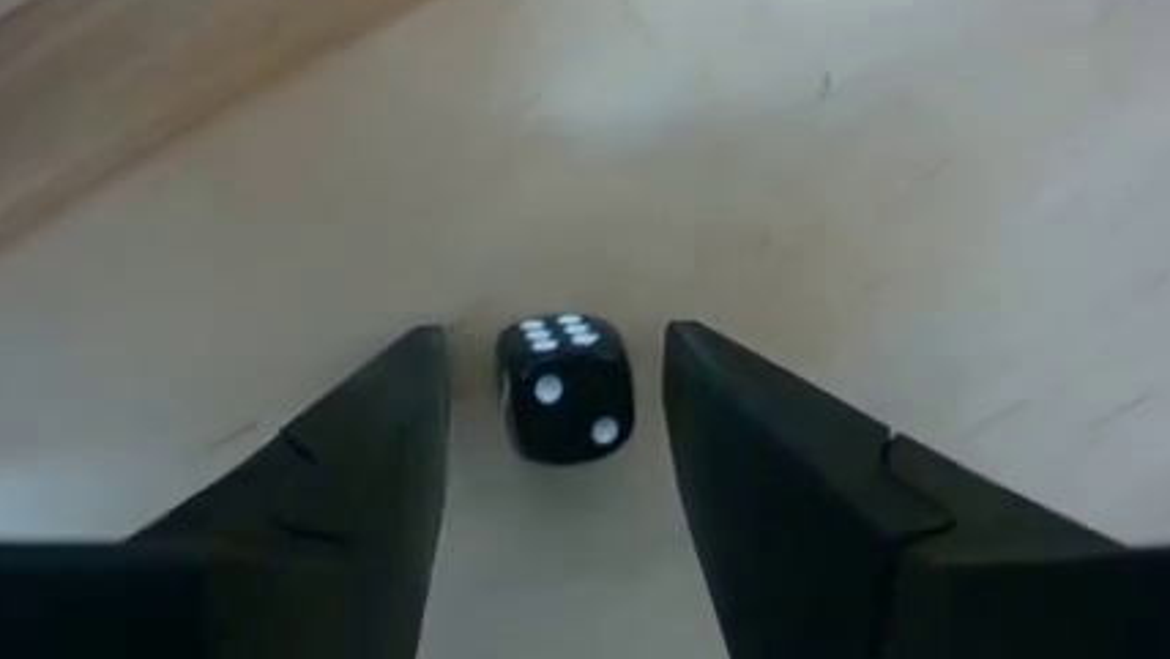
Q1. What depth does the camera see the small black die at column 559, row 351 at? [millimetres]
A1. It's 104mm away.

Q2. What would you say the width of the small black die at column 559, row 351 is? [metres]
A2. It's about 0.016m across.

